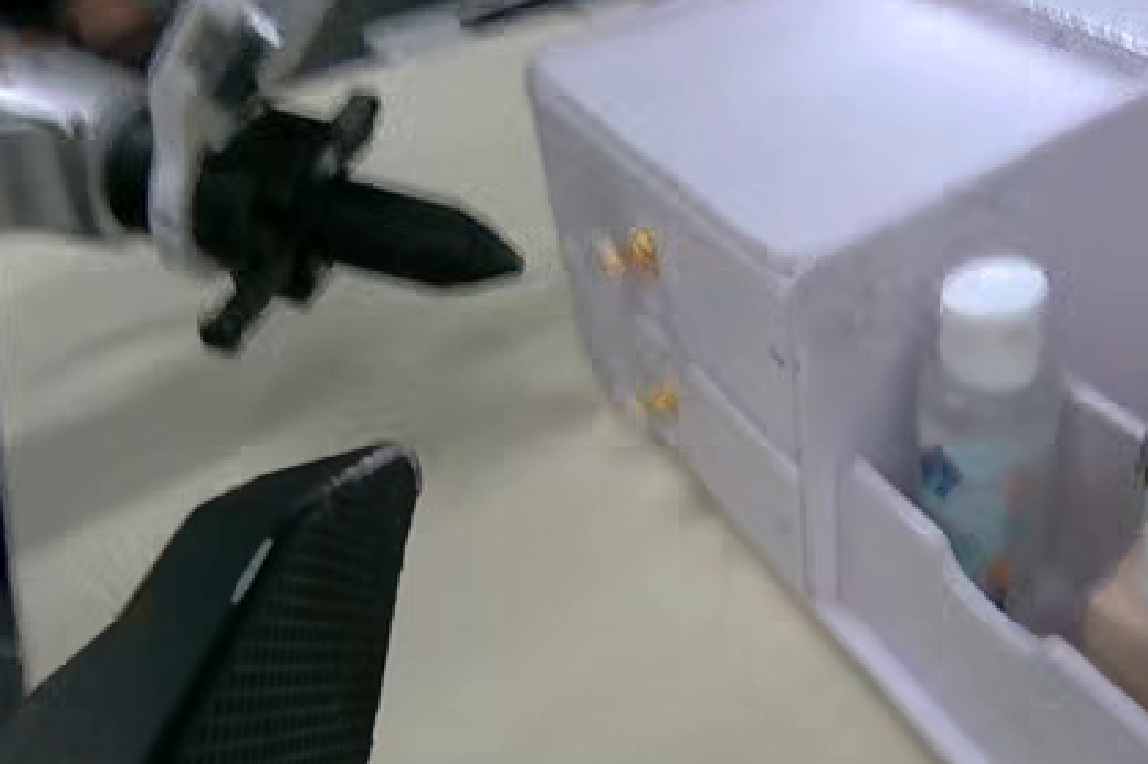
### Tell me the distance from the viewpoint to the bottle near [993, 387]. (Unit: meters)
About 0.229 m.

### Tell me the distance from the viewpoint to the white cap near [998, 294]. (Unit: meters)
About 0.224 m.

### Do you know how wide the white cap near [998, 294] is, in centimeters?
About 2.1 cm.

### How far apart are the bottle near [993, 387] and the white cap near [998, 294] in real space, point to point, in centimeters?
About 2.0 cm.

